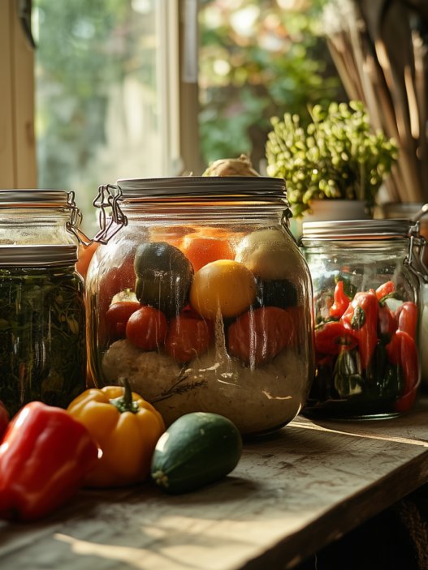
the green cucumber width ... 2.1 inches
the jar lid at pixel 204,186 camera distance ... 33.7 inches
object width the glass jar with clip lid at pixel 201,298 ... 7.8 inches
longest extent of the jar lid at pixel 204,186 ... 5.6 inches
